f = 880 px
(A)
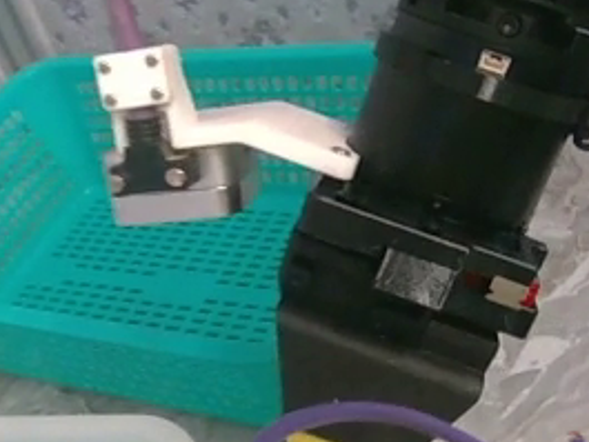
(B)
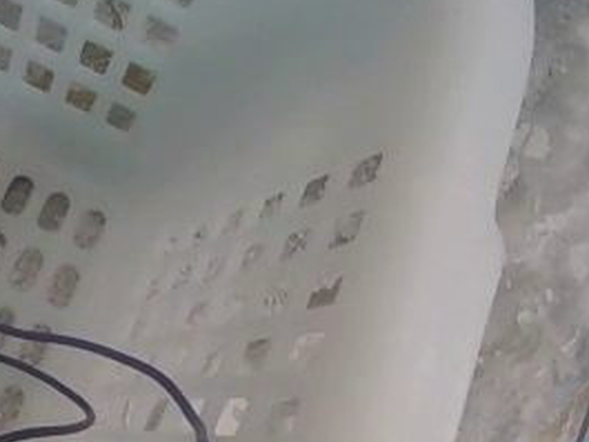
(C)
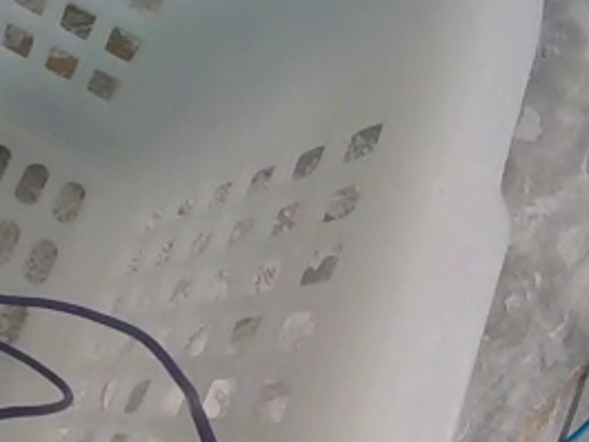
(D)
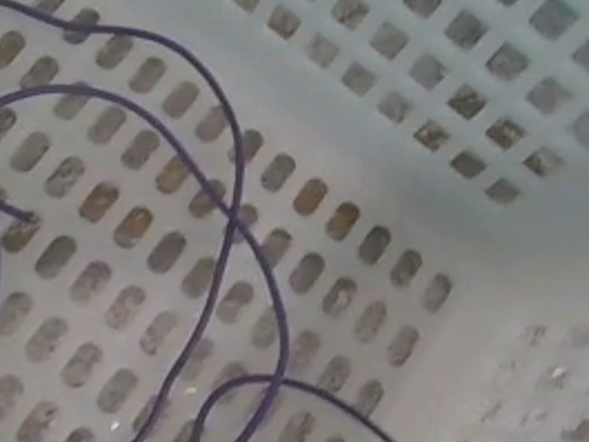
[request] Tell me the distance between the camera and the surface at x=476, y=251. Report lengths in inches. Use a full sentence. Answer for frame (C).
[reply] The z-distance from the camera to the surface at x=476, y=251 is 4.6 in.
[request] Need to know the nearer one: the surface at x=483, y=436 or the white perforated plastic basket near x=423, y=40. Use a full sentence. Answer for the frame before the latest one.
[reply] Of the surface at x=483, y=436 and the white perforated plastic basket near x=423, y=40, the shallower in depth is the white perforated plastic basket near x=423, y=40.
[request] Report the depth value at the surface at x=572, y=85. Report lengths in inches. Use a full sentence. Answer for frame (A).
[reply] Looking through the camera, the surface at x=572, y=85 is about 9.1 in away.
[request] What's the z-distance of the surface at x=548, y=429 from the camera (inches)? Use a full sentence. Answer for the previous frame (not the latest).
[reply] The camera sees the surface at x=548, y=429 at a depth of 9.4 in.
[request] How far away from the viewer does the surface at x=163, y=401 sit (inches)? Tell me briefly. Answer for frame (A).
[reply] The surface at x=163, y=401 sits 19.2 in from the camera.
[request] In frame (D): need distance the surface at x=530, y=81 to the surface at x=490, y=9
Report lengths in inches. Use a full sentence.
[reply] distance from the surface at x=530, y=81 to the surface at x=490, y=9 is roughly 0.6 in
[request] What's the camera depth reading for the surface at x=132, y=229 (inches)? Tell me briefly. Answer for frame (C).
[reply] The camera depth at the surface at x=132, y=229 is 7.8 in.
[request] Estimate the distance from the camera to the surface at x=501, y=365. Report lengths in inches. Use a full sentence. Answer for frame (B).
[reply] The image puts the surface at x=501, y=365 at a depth of 9.6 in.
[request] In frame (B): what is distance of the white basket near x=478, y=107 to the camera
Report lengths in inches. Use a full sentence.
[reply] The estimated depth of the white basket near x=478, y=107 from the camera is 5.2 in.
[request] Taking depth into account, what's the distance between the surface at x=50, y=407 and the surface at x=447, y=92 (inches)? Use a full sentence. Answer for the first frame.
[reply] The distance from the surface at x=50, y=407 to the surface at x=447, y=92 is 15.1 in.
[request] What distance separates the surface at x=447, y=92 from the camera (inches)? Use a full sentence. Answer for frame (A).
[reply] Measured from the camera, the surface at x=447, y=92 is 9.0 in away.
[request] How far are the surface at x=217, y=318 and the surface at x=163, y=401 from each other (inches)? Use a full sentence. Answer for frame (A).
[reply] As the crow flies, the surface at x=217, y=318 to the surface at x=163, y=401 is 3.0 in.
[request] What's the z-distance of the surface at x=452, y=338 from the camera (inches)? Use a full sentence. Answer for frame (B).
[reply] From the lens, the surface at x=452, y=338 is about 4.7 in away.
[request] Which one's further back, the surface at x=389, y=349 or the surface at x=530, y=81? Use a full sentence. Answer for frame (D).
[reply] Of the surface at x=389, y=349 and the surface at x=530, y=81, the one farther from the camera is the surface at x=389, y=349.
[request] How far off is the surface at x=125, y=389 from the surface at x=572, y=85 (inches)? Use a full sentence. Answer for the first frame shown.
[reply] From the surface at x=572, y=85 to the surface at x=125, y=389 it is 13.4 in.
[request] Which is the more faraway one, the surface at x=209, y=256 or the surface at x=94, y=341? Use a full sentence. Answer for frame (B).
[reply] When the surface at x=209, y=256 and the surface at x=94, y=341 are compared by camera distance, the farther is the surface at x=94, y=341.
